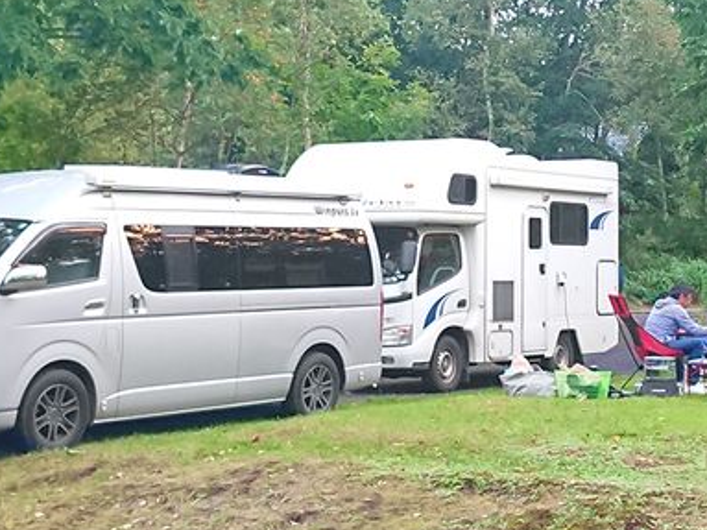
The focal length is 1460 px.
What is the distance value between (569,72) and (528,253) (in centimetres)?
2684

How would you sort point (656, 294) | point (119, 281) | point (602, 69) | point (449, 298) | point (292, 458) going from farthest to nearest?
1. point (602, 69)
2. point (656, 294)
3. point (449, 298)
4. point (119, 281)
5. point (292, 458)

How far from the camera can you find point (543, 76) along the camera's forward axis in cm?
4364

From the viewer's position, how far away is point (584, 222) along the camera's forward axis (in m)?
19.5

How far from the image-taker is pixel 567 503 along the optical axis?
327 inches

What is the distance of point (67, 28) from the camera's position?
17.3 meters

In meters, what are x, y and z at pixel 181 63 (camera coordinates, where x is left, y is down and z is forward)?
(2.07, -2.43, 17.53)

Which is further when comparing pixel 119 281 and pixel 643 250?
pixel 643 250

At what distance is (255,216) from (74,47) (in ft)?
15.6

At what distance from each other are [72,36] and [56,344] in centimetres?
650

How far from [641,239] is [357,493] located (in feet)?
103

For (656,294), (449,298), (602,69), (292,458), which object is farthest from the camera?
(602,69)

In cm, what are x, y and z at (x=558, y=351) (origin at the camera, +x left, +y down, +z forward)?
(-265, 112, 1910)

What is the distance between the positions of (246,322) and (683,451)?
4.64m

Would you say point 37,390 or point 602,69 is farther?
point 602,69

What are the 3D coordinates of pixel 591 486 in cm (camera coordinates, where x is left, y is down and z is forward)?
(-141, 131, 877)

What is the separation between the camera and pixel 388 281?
55.9ft

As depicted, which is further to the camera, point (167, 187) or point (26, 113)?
point (26, 113)

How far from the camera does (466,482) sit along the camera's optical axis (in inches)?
360

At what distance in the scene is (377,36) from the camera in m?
32.1

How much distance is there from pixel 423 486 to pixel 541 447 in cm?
208

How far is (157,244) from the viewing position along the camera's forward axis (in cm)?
1305

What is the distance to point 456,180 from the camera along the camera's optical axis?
1726 cm
